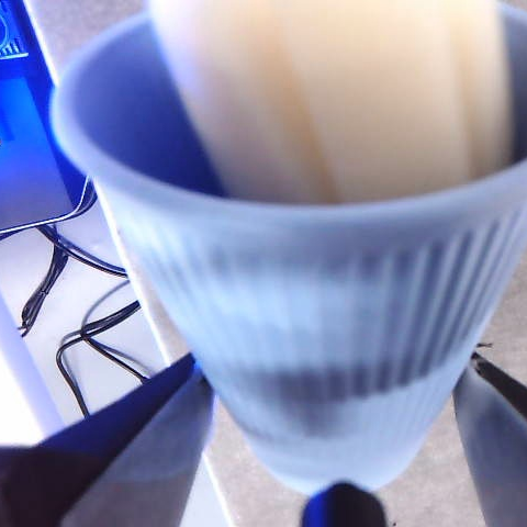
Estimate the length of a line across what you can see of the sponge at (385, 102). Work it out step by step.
Actual size ≈ 6.6 cm
Endpoints: (182, 102), (509, 102)
Size in the image = 509 - 182 = 327 px
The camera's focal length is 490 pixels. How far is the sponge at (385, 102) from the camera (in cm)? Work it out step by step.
Distance = focal length * actual size / size in the image = 490 * 6.6 / 327 = 9.9 cm
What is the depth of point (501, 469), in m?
0.10
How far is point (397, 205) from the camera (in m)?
0.06
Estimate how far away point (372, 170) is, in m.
0.11
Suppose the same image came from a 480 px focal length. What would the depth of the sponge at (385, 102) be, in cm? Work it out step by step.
Distance = focal length * actual size / size in the image = 480 * 6.6 / 327 = 9.7 cm
